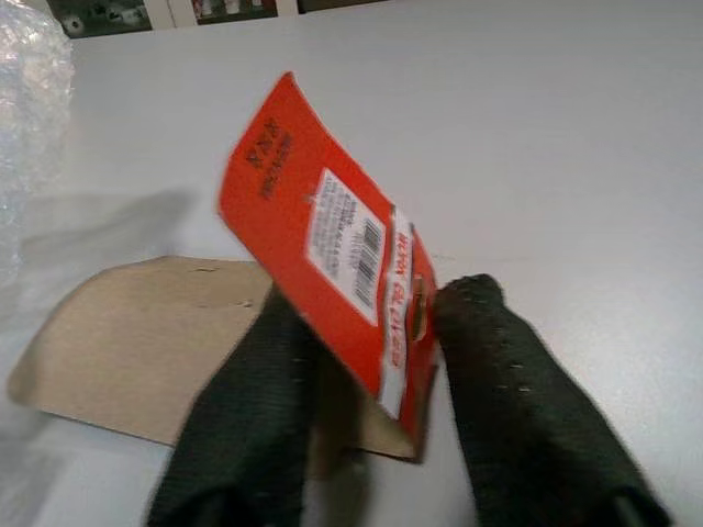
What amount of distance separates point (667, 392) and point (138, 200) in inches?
7.68

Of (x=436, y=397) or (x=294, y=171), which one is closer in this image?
(x=294, y=171)

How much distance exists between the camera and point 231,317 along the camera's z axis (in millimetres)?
119

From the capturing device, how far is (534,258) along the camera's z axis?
134 millimetres

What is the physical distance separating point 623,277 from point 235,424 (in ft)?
0.37

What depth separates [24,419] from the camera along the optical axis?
0.11 metres

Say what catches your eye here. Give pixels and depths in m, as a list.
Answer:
- small red card (328,251): 0.079 m

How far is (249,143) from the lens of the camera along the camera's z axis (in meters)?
0.07

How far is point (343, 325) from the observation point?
73mm

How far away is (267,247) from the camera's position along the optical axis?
0.215 ft

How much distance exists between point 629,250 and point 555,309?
0.04 metres

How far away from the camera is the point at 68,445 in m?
0.10

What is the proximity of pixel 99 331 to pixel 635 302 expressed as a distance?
145 millimetres

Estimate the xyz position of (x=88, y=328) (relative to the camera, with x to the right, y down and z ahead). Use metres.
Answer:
(-0.074, 0.020, 0.123)

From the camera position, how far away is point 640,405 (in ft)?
0.31

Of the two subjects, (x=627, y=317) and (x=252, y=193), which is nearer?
(x=252, y=193)

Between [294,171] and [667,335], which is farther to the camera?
[667,335]

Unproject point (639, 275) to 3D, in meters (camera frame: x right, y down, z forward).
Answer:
(0.081, 0.005, 0.124)
